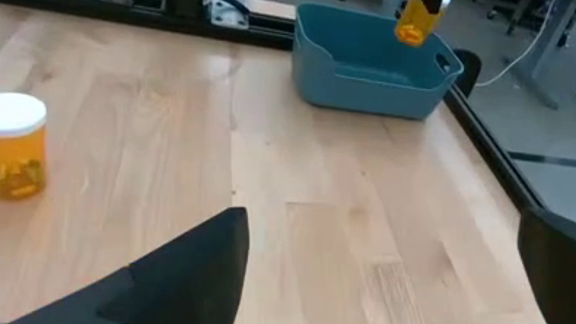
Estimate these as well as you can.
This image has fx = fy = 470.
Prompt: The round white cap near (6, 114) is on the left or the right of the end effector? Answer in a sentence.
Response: The round white cap near (6, 114) is positioned to the gripper's left.

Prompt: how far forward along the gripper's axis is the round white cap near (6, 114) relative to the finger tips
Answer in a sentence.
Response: In the gripper's forward direction, the gap from the tips to the round white cap near (6, 114) measures 20.2 cm.

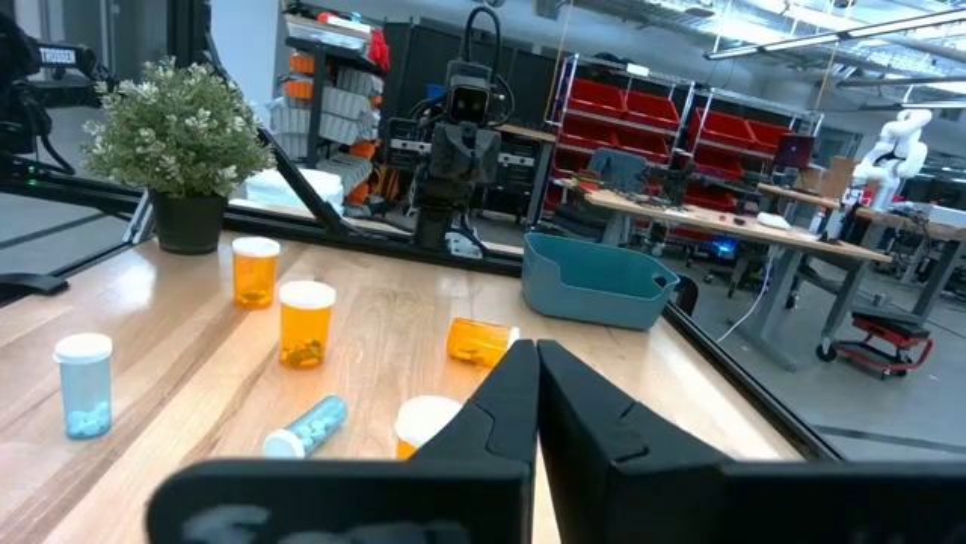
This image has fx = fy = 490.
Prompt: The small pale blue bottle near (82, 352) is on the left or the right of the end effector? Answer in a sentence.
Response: The small pale blue bottle near (82, 352) is positioned to the gripper's left.

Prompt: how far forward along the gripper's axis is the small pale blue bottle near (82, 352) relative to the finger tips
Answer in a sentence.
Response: In the gripper's forward direction, the gap from the tips to the small pale blue bottle near (82, 352) measures 15.3 cm.

